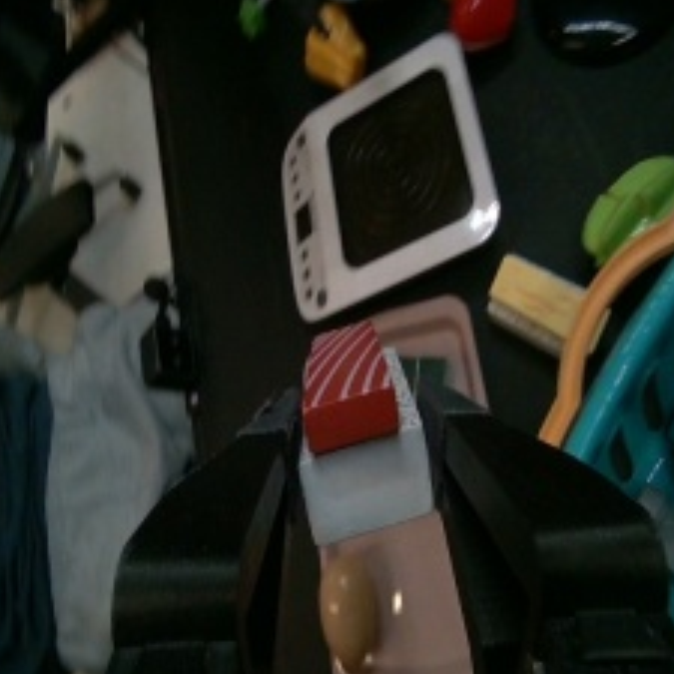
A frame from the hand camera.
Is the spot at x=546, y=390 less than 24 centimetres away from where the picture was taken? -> No.
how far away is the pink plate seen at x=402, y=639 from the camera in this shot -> The camera is 34.0 centimetres from the pink plate seen at x=402, y=639.
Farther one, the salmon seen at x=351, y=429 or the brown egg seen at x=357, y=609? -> The brown egg sits farther back.
